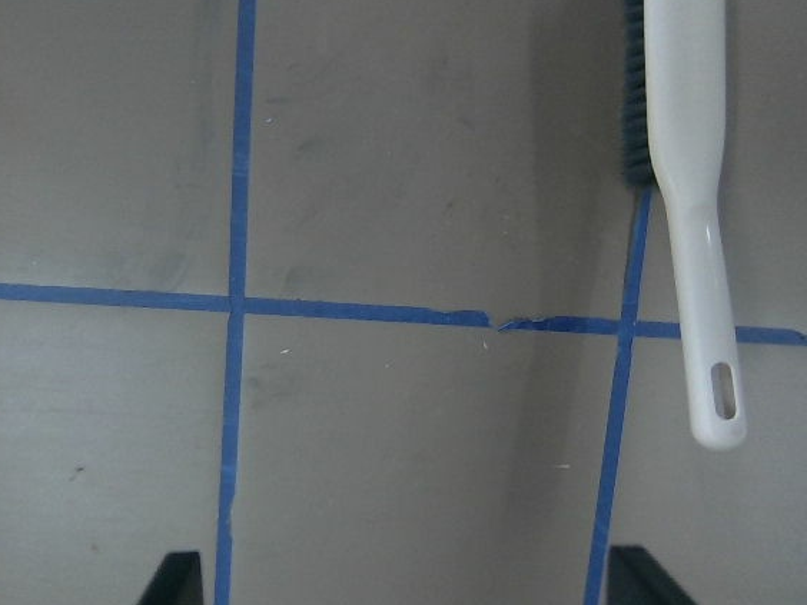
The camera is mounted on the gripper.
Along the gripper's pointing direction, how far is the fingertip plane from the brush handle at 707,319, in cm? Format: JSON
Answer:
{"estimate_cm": 17.2}
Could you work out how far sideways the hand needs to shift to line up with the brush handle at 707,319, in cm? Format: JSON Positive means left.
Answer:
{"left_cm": -16.4}
